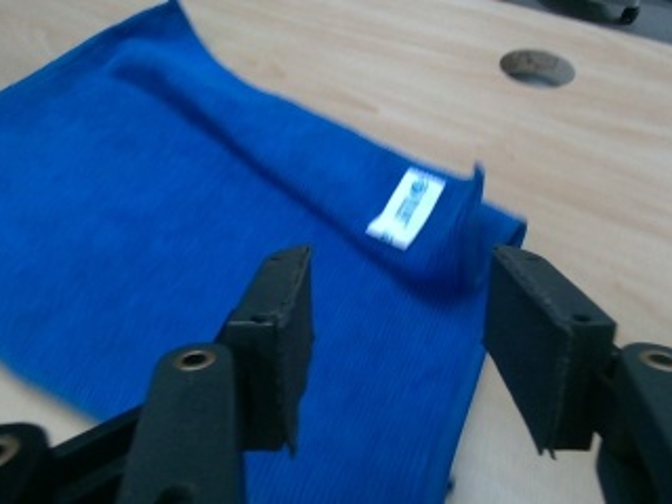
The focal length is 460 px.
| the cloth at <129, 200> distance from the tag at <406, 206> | 0.135 m |
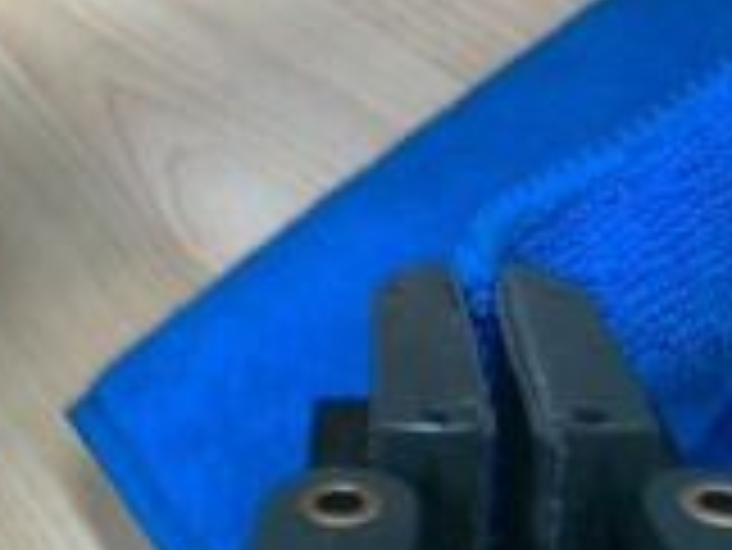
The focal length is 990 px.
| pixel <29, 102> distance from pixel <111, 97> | 0.020 m |
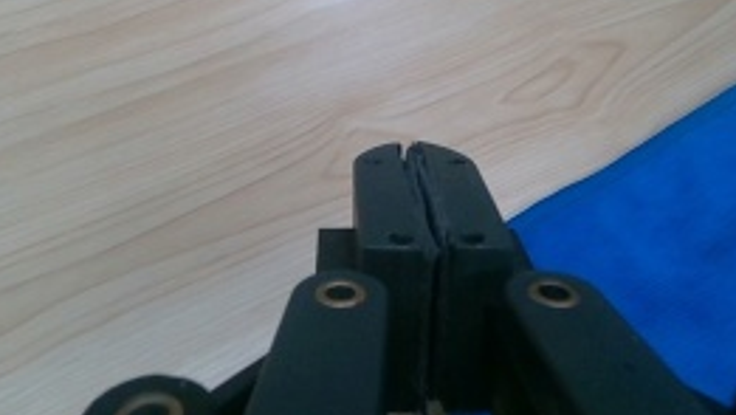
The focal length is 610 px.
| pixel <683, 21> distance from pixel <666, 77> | 0.035 m |
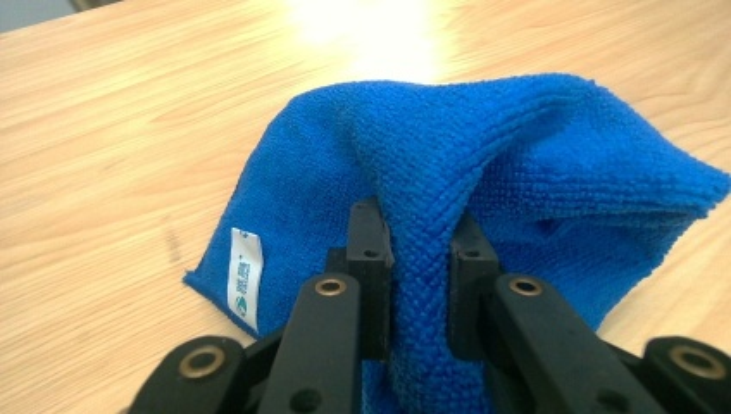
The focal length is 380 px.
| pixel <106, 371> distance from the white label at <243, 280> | 0.073 m |
